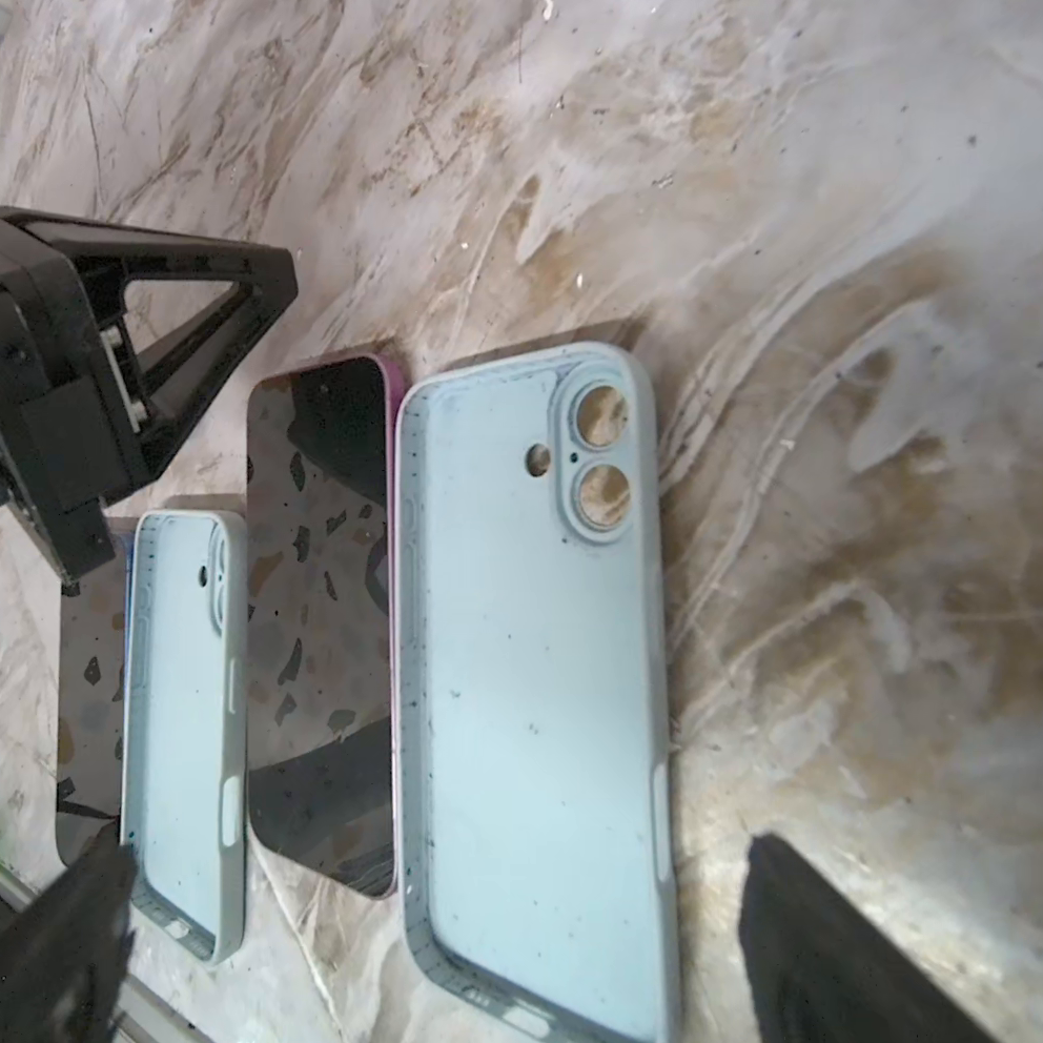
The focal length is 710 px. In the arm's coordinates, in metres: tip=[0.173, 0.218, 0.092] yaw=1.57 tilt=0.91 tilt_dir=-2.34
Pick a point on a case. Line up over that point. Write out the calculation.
Case: at (533, 701)
Going straight down, the gripper lands at: (672, 758)
Gap right in the picture ~ -0.035 m
Gap up in the picture ~ 0.006 m
Picture right, in the arm's axes = (cos(yaw), sin(yaw)) = (cos(1.57), sin(1.57)) = (0.001, 1.000)
Picture up, in the arm's axes = (-sin(yaw), cos(yaw)) = (-1.000, 0.001)
Move = gap right * picture right + gap up * picture up = -0.035 * (0.001, 1.000) + 0.006 * (-1.000, 0.001) = (-0.006, -0.035) m
Goal = tip + move = (0.173, 0.218) + (-0.006, -0.035) = (0.167, 0.183) m
Distance to move = sqrt((-0.006)**2 + (-0.035)**2) = 0.036 m
Lined up before moving (within 0.02 m)? 0.036 >= 0.02, so no
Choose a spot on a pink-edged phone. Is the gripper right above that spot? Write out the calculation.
Pink-edged phone: at (315, 635)
Going straight down, the gripper lands at: (672, 758)
Gap right in the picture ~ -0.114 m
Gap up in the picture ~ 0.017 m
Picture right, in the arm's axes = (cos(yaw), sin(yaw)) = (cos(1.57), sin(1.57)) = (0.001, 1.000)
Picture up, in the arm's axes = (-sin(yaw), cos(yaw)) = (-1.000, 0.001)
Move = gap right * picture right + gap up * picture up = -0.114 * (0.001, 1.000) + 0.017 * (-1.000, 0.001) = (-0.017, -0.114) m
Goal = tip + move = (0.173, 0.218) + (-0.017, -0.114) = (0.156, 0.104) m
Distance to move = sqrt((-0.017)**2 + (-0.114)**2) = 0.115 m
Lined up (within 0.02 m)? 0.115 >= 0.02, so no
